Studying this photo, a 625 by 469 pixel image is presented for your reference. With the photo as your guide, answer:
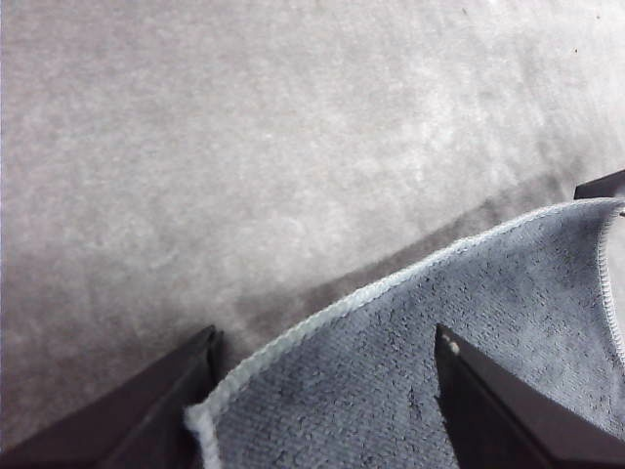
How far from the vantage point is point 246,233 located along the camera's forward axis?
0.14 m

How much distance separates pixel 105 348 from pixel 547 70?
0.32 m

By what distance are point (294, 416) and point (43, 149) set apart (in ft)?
0.33

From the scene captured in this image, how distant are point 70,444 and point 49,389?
0.134 ft

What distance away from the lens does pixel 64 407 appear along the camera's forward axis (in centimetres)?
10.4

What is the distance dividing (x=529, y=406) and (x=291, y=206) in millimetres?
97

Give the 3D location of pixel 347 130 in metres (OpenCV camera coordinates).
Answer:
(0.009, -0.042, 0.181)

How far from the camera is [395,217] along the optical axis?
185mm

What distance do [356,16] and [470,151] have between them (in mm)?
87

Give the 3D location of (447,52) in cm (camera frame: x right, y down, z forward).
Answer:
(6.6, -9.8, 23.9)

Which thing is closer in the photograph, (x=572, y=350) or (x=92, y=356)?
(x=92, y=356)

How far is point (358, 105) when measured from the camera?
0.618 ft

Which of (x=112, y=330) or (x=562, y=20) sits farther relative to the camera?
(x=562, y=20)

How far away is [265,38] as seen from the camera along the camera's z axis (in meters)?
0.17

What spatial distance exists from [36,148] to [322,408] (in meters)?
0.11

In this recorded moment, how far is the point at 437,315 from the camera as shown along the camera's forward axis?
0.598 feet

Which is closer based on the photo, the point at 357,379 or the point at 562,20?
the point at 357,379

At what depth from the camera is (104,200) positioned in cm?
12.0

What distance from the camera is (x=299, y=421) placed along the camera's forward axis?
0.13m

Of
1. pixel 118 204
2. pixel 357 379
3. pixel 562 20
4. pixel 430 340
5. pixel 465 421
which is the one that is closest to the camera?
pixel 465 421

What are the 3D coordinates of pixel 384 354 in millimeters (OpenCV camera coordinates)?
(21, 43, 159)

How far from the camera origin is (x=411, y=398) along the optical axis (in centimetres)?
16.3

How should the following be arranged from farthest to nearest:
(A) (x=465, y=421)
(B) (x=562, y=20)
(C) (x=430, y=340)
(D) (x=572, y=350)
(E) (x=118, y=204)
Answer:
(B) (x=562, y=20) > (D) (x=572, y=350) > (C) (x=430, y=340) > (E) (x=118, y=204) > (A) (x=465, y=421)
